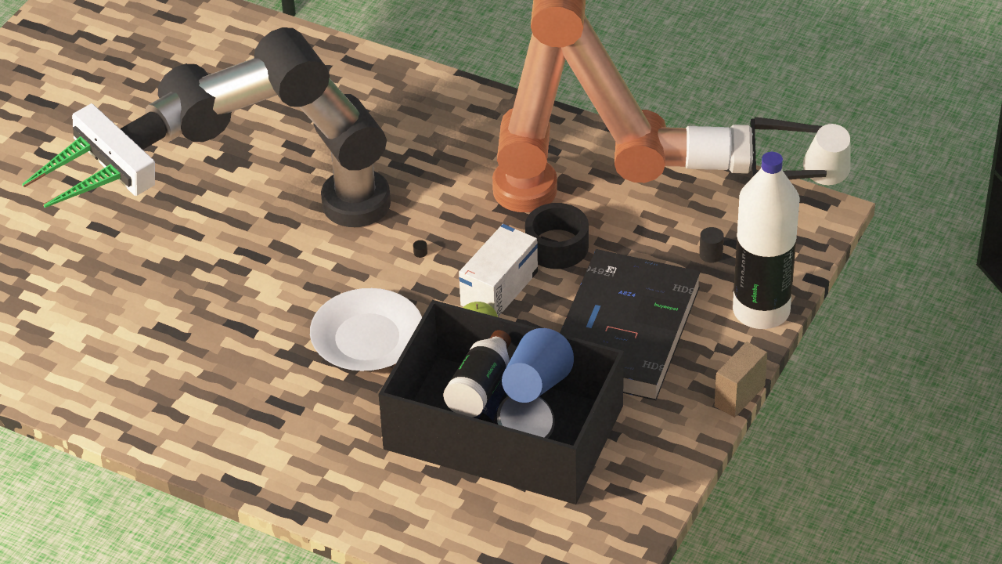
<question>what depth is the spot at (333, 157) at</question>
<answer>about 12.9 feet</answer>
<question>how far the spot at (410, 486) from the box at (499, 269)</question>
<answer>about 1.3 feet</answer>
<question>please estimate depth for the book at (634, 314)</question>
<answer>about 12.4 feet</answer>
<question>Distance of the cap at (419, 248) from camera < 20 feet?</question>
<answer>yes</answer>
